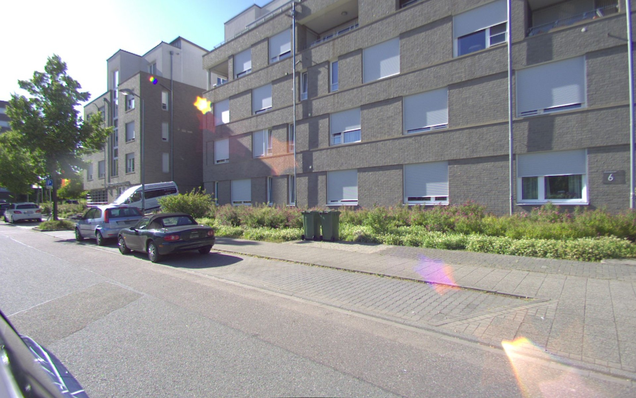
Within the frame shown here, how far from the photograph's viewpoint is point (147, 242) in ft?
29.4

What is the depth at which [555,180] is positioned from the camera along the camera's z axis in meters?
11.7

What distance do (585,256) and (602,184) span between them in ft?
15.4

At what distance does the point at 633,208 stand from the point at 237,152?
67.0ft

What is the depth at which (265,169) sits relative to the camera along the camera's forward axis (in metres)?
21.3

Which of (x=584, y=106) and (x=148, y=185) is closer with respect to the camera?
(x=584, y=106)

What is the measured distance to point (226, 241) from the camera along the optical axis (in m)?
12.0

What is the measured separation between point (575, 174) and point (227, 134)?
66.5 ft

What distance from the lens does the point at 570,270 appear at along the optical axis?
642cm

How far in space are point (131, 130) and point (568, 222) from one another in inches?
1308

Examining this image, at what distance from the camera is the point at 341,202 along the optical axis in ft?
58.1

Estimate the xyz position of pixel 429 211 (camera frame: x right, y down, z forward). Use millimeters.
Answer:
(4655, 509, 13251)

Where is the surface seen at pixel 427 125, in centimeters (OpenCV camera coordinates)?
(507, -310, 1460)

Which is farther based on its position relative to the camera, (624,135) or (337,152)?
(337,152)

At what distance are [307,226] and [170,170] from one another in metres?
24.1

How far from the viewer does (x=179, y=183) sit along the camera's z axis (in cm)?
3199

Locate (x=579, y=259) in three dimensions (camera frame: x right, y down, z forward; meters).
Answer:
(5.95, 1.34, 7.38)

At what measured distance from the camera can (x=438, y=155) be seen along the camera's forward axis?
555 inches

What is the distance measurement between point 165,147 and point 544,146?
2955 cm

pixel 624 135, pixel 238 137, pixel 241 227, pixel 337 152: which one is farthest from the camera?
pixel 238 137

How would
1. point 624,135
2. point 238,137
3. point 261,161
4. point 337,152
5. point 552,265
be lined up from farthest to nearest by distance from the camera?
point 238,137 > point 261,161 > point 337,152 > point 624,135 > point 552,265

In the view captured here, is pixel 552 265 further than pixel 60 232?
No

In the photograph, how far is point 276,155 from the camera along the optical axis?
2064cm
